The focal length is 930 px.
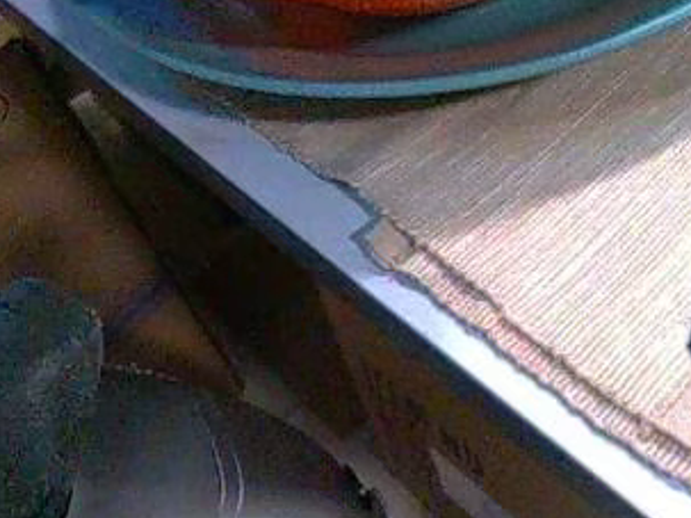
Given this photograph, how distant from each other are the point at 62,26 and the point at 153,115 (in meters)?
0.060

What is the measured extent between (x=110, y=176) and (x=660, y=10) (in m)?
0.613

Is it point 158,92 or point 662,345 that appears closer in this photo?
point 662,345

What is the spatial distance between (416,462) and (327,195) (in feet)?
1.767

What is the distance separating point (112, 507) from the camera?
1.174ft

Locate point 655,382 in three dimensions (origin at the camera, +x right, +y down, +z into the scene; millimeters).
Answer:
(62, 24, 183)

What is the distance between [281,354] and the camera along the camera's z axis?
952mm

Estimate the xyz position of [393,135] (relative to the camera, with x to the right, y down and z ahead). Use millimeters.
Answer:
(12, -30, 229)

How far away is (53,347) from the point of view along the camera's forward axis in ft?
0.293

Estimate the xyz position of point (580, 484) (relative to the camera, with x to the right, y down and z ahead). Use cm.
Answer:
(4.7, 4.5, 18.6)

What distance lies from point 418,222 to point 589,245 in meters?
0.039

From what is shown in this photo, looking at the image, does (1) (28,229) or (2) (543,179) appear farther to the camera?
(1) (28,229)

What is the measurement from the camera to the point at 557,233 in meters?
0.206

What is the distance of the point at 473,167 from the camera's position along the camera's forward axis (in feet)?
0.720

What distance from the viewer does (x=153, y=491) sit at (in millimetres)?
375

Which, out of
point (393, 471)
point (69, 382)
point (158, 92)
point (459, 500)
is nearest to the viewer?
point (69, 382)

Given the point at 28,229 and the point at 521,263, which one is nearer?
the point at 521,263

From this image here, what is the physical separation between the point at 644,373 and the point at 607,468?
21 mm

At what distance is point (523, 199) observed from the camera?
0.212 m

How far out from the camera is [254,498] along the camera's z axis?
442 millimetres

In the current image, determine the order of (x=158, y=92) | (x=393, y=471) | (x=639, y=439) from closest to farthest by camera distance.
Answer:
(x=639, y=439) < (x=158, y=92) < (x=393, y=471)

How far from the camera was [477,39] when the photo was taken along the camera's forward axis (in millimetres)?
224

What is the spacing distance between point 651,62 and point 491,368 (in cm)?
9.0
